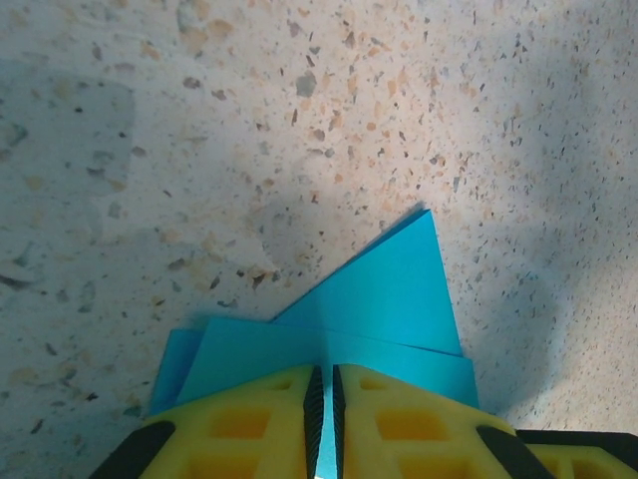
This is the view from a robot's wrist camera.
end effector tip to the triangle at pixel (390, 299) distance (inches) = 1
